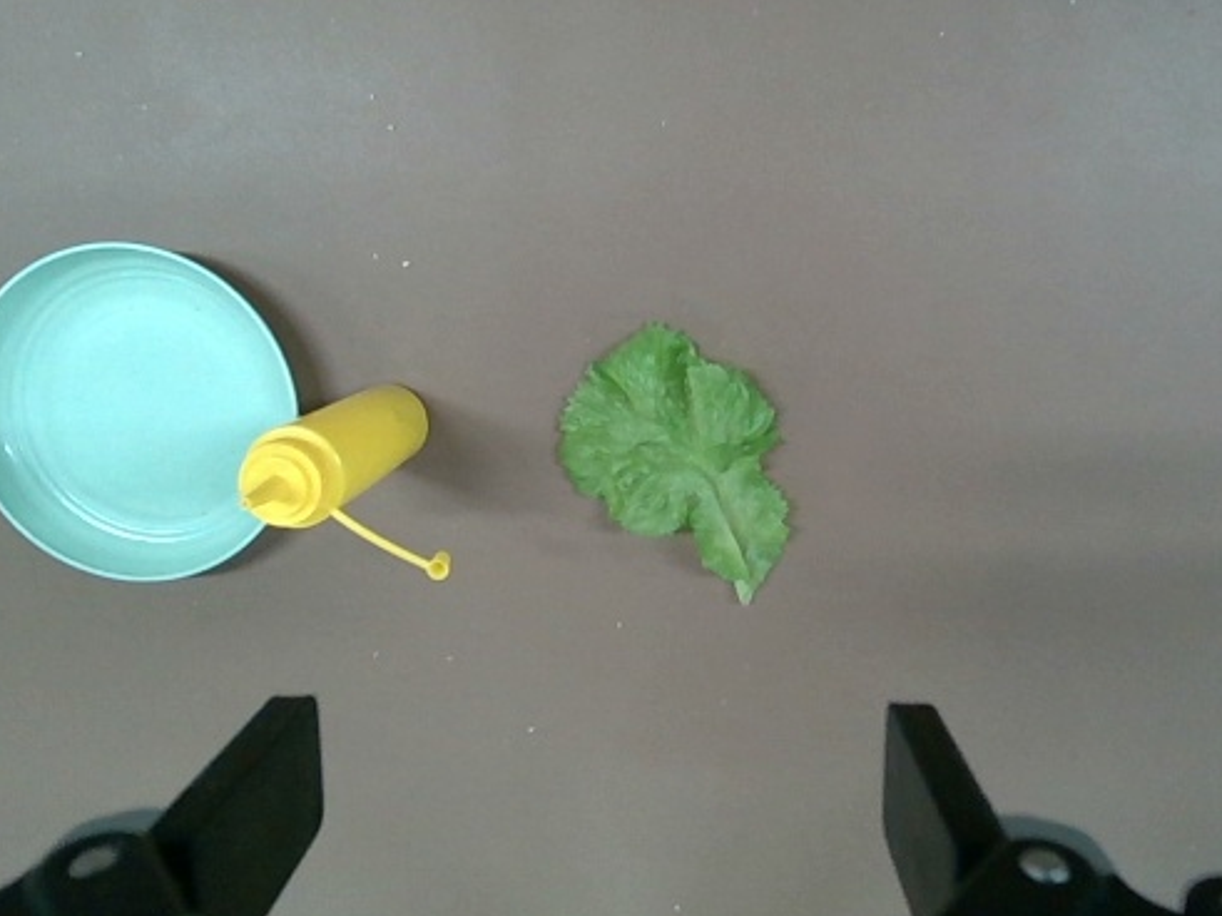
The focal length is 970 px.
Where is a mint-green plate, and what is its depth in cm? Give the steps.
Location: (125, 377)
Endpoints: (77, 565), (167, 252)
Span in pixels = √((167 − 77)² + (565 − 252)²) = 326 px
Actual span ≈ 19.6 cm
Distance = focal length × actual span / span in pixels = 970 × 19.6 / 326 = 58.3 cm
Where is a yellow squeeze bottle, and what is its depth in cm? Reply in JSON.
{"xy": [312, 464], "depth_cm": 41.8}
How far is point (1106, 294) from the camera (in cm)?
54.3
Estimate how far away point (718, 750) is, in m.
0.59
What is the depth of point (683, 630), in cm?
58.2
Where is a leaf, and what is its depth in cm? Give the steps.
Location: (665, 431)
Endpoints: (581, 383), (788, 516)
Span in pixels = √((788 − 581)² + (516 − 383)²) = 246 px
Actual span ≈ 14.3 cm
Distance = focal length × actual span / span in pixels = 970 × 14.3 / 246 = 56.4 cm
